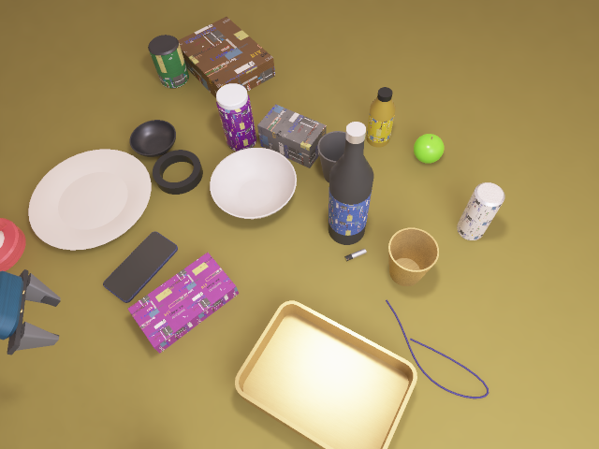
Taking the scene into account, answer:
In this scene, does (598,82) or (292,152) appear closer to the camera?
(292,152)

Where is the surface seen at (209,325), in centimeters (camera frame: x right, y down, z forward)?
(-16.8, 18.9, 86.1)

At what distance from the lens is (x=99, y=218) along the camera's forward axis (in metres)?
0.988

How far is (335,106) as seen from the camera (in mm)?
1134

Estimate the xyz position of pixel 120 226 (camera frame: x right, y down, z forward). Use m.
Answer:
(-0.374, 0.005, 0.964)

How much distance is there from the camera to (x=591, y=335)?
2.706 feet

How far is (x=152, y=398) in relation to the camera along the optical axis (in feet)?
2.623

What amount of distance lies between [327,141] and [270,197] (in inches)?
6.72

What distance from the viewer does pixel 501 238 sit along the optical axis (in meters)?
0.930

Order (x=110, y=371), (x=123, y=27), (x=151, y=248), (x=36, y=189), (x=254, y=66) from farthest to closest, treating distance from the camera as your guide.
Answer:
1. (x=123, y=27)
2. (x=254, y=66)
3. (x=36, y=189)
4. (x=151, y=248)
5. (x=110, y=371)

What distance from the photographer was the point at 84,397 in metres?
0.805

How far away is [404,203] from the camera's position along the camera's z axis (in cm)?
98.2

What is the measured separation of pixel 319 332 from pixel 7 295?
19.54 inches

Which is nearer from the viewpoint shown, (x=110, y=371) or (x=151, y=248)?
(x=110, y=371)

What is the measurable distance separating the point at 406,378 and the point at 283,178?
1.561 feet

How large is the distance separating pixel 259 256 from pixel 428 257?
1.074 feet

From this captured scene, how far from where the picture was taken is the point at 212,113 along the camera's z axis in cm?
113.7

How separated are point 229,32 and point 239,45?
0.060 metres

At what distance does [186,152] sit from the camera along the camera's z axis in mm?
1045

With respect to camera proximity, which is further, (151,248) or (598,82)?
(598,82)

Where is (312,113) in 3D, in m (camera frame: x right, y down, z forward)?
(0.031, -0.270, 1.124)

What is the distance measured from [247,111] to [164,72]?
1.009 feet

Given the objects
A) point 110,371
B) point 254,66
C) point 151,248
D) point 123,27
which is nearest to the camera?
point 110,371
